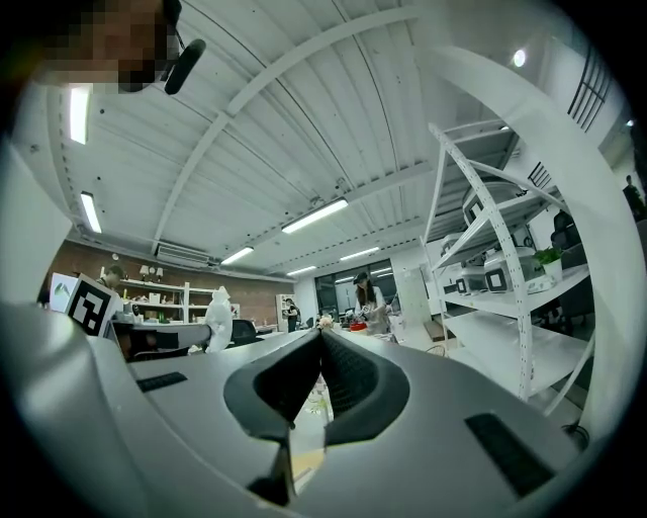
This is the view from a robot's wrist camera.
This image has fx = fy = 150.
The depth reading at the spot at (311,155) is 1.66 meters.
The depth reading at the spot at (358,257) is 4.79 meters.
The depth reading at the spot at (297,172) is 1.57 meters.
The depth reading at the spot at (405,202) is 2.80 meters.
